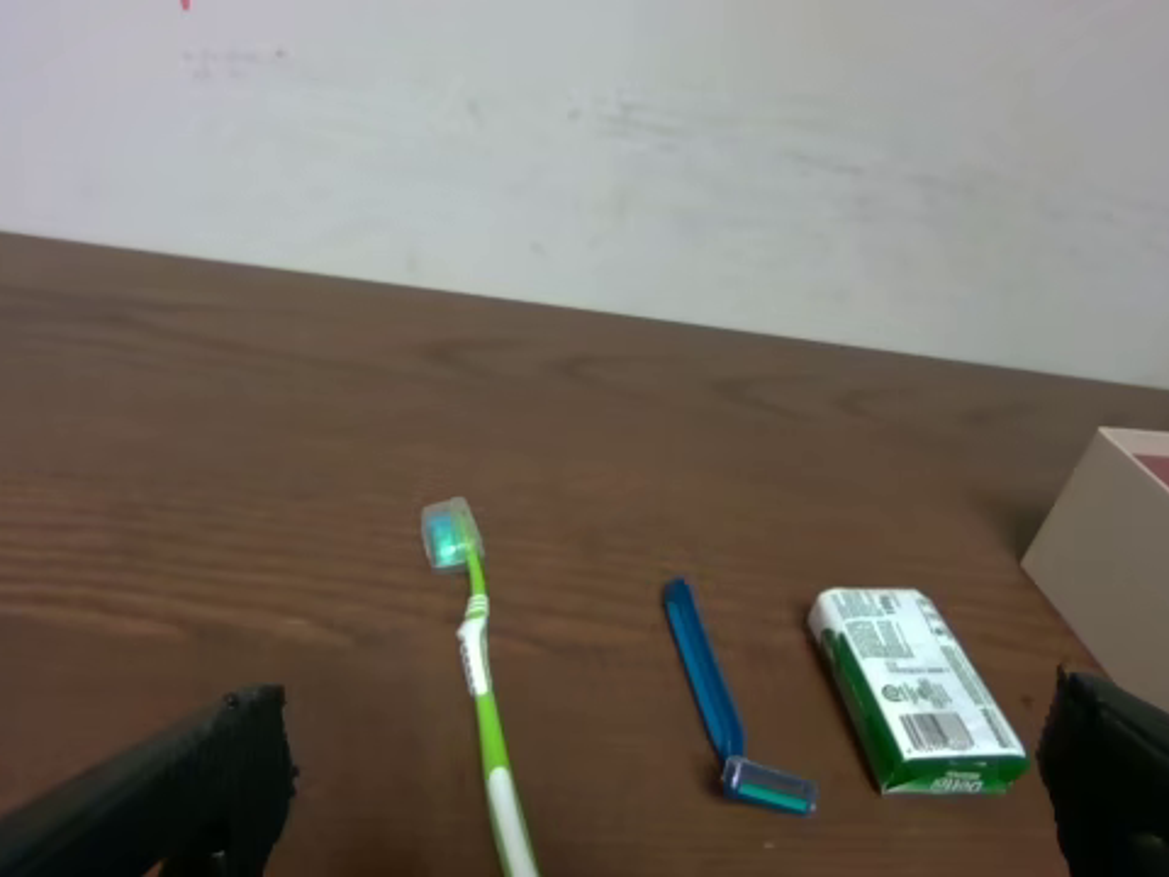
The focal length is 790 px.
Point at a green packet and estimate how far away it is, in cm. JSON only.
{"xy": [914, 690], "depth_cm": 30.4}
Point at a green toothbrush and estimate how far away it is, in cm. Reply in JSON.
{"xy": [476, 671], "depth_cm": 29.4}
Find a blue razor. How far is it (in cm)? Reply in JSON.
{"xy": [702, 690], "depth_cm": 31.0}
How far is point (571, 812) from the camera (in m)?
0.263
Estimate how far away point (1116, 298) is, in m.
0.665
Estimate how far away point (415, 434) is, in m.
0.429
